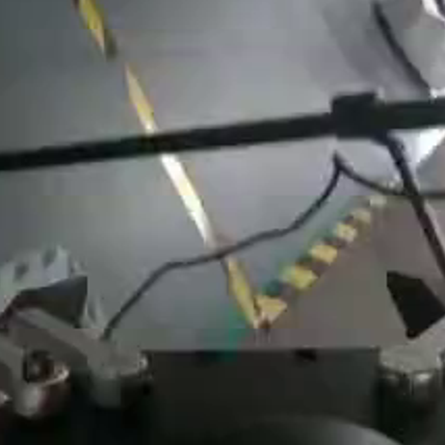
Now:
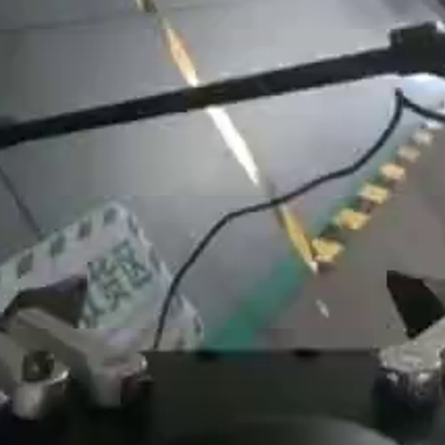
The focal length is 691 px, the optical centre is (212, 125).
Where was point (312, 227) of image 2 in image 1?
[258, 283]
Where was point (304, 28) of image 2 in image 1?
[267, 83]
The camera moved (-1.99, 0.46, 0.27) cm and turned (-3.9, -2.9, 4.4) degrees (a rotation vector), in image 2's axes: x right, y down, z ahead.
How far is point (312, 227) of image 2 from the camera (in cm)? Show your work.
Match in image 1: (258, 283)
Lens distortion: small
With the camera's turn undone = (258, 283) rotated by (3.9, 2.9, -4.4) degrees = (303, 230)
Parallax in x = 303 - 312 = -9 px, too small to triangulate
Depth by eye ≈ 123.6 cm
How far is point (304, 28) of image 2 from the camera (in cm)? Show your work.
Match in image 1: (267, 83)
Lens distortion: small
With the camera's turn undone = (267, 83) rotated by (3.9, 2.9, -4.4) degrees = (298, 30)
Parallax in x = 298 - 304 = -6 px, too small to triangulate
Depth by eye ≈ 181.6 cm
